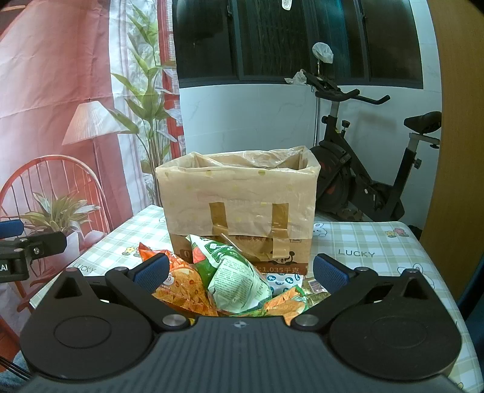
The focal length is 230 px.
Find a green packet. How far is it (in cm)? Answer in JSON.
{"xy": [237, 287], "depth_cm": 28.2}
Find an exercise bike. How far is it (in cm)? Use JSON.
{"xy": [343, 180], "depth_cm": 132.7}
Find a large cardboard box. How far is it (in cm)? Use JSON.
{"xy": [251, 201], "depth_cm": 38.0}
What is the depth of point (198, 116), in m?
1.28
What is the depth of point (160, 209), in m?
0.79
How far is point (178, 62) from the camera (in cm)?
125.6
